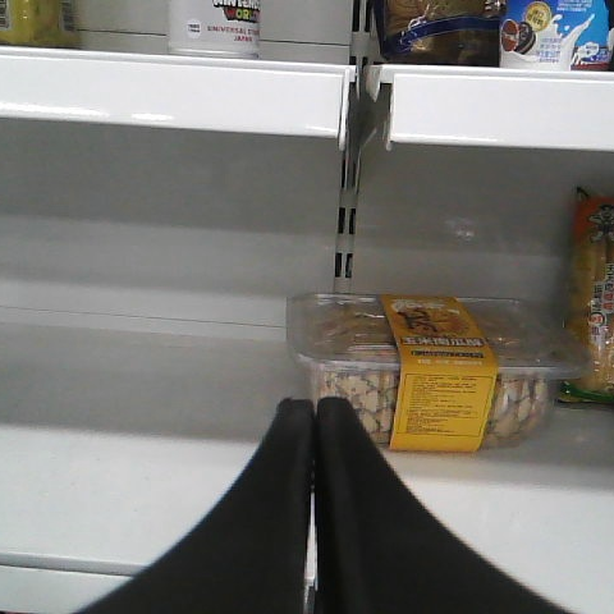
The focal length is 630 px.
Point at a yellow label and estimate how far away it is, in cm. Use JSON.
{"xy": [447, 357], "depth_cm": 47.3}
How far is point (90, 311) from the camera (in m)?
0.71
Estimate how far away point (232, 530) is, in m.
0.07
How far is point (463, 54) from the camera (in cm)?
49.4
